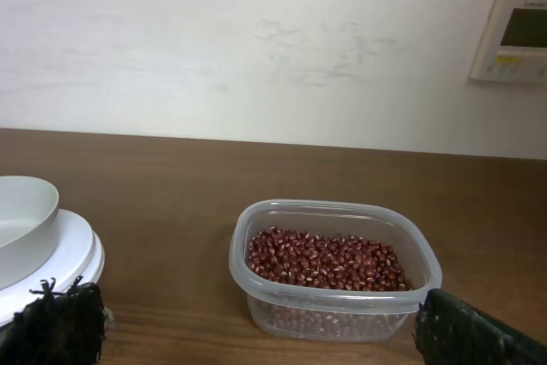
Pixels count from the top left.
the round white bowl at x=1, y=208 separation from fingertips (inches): 12.9
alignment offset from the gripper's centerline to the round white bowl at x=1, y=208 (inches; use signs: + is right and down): -9.9, 3.1
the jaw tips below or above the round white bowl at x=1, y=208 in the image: below
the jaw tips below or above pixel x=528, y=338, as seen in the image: above
